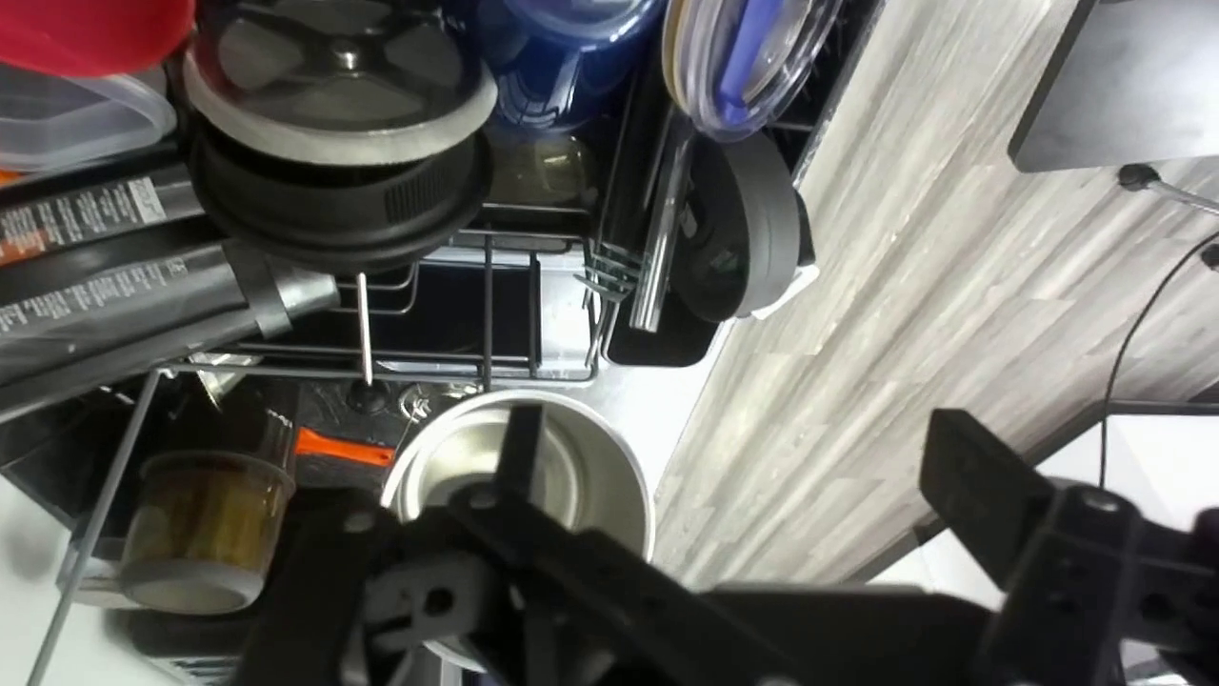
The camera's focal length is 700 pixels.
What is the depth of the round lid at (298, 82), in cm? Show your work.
Real size: about 9.1 cm
Opposite edges: (186, 82), (493, 82)
Apparent size = 493 - 186 = 307 px
Depth = focal length * real size / apparent size = 700 * 9.1 / 307 = 20.7 cm
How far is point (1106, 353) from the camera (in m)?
2.559
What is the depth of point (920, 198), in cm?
185.6
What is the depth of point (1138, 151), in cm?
55.8
